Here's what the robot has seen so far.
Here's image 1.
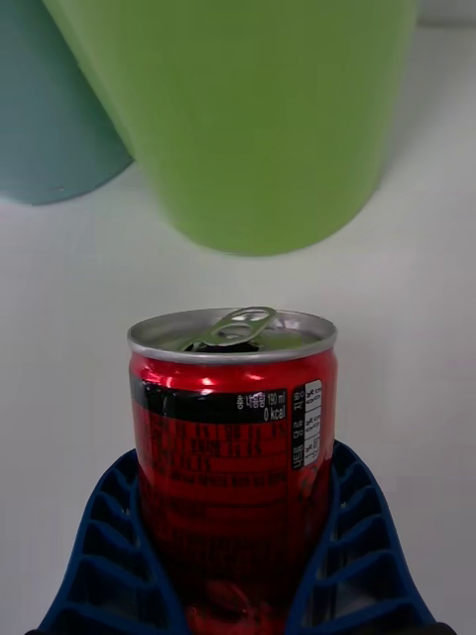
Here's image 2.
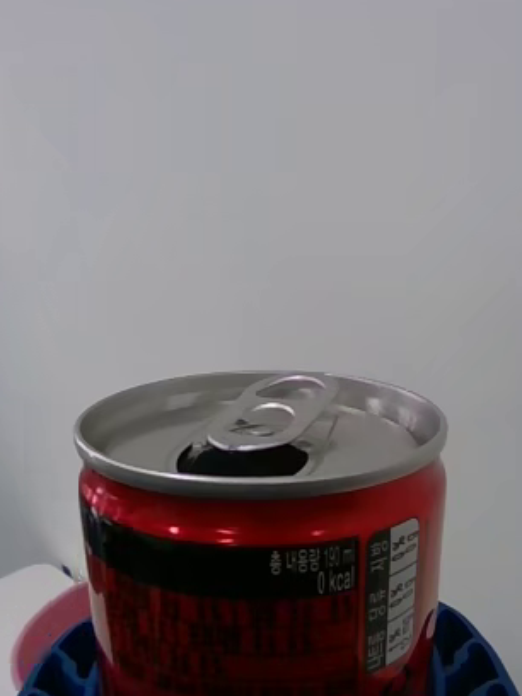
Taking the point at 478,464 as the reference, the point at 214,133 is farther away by 4.1 inches.
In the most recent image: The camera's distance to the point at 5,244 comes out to 33.4 inches.
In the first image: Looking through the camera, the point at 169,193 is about 8.1 inches away.
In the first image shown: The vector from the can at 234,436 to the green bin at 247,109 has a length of 4.6 inches.
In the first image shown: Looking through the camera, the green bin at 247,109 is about 5.6 inches away.
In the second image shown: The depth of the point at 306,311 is 20.1 inches.
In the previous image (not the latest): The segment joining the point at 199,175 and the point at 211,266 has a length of 2.7 inches.
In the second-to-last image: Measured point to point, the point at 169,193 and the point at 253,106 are 3.0 inches apart.
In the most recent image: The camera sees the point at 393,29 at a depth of 16.1 inches.
